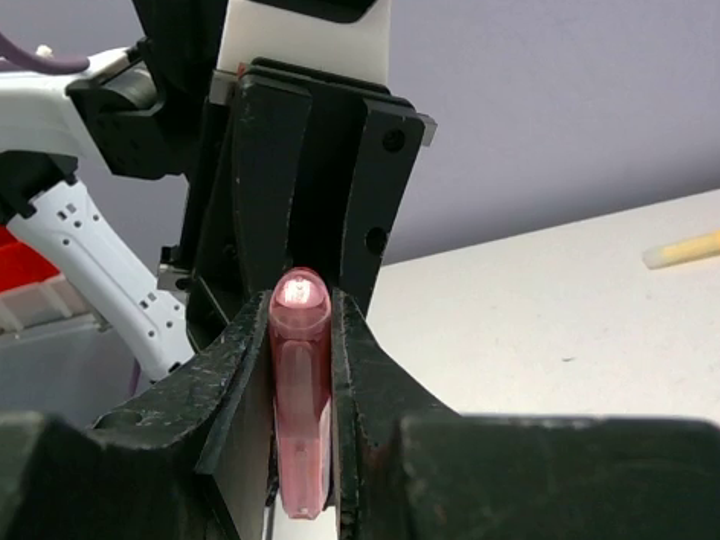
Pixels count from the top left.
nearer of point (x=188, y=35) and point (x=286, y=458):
point (x=286, y=458)
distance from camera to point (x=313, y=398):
13.0 cm
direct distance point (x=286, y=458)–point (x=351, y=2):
13.2 cm
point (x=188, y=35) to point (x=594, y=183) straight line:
68.4 cm
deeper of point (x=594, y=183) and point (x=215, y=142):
point (x=594, y=183)
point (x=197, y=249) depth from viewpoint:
22.3 cm
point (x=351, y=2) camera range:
17.9 cm
